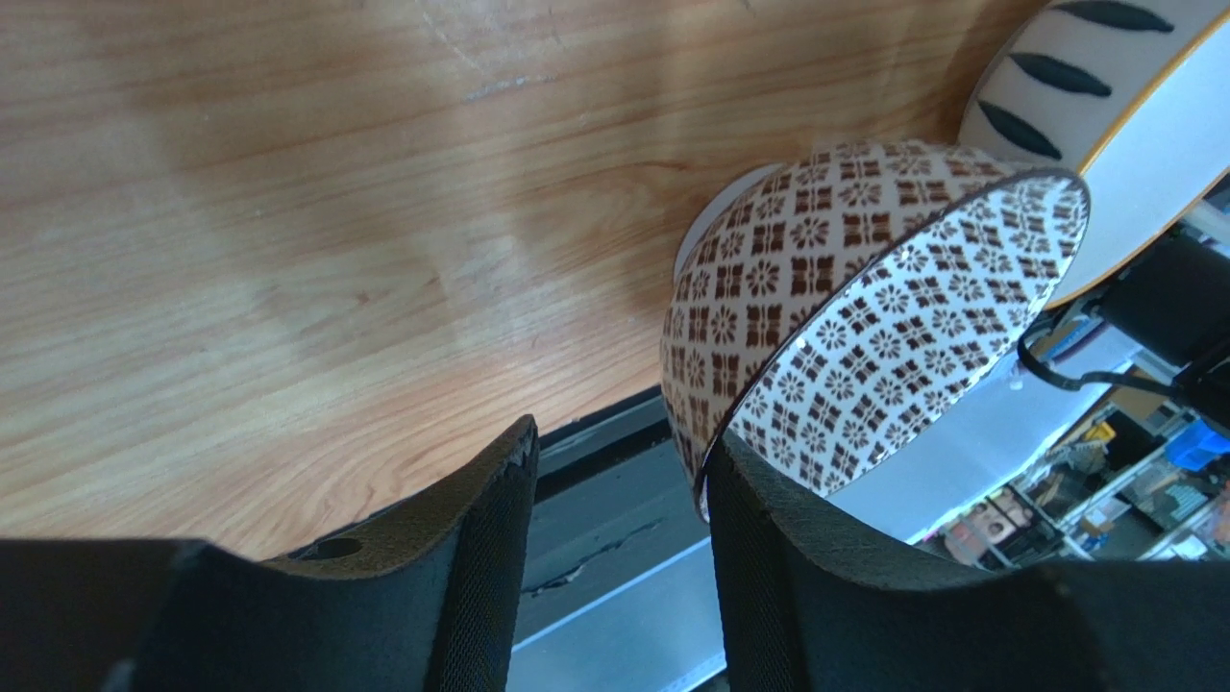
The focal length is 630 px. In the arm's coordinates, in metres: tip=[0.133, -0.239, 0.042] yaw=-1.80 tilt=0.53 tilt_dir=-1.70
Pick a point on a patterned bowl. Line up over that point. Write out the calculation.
Patterned bowl: at (860, 354)
Where the gripper would land: (551, 331)
Offset right in the picture: about 0.084 m
Offset up in the picture: about -0.018 m
Picture right, in the arm's axes = (cos(yaw), sin(yaw)) = (cos(-1.80), sin(-1.80)) = (-0.227, -0.974)
Picture up, in the arm's axes = (-sin(yaw), cos(yaw)) = (0.974, -0.227)
Move = offset right * picture right + offset up * picture up = 0.084 * (-0.227, -0.974) + (-0.018) * (0.974, -0.227) = (-0.037, -0.078) m
Goal = tip + move = (0.133, -0.239) + (-0.037, -0.078) = (0.096, -0.317) m
Length of the move = sqrt((-0.037)^2 + (-0.078)^2) = 0.086 m
Already lined up (within 0.02 m)? 0.086 >= 0.02, so no
